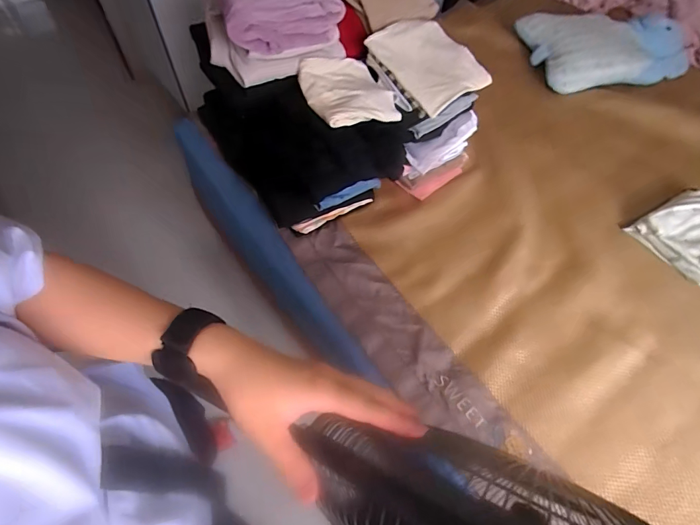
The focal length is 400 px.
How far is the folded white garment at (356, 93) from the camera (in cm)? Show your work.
Edges: (302, 93), (393, 93)
True span ≈ 20.0 cm
Span in pixels = 393 - 302 = 91 px
Depth = focal length * true span / span in pixels = 400 * 20.0 / 91 = 87.9 cm
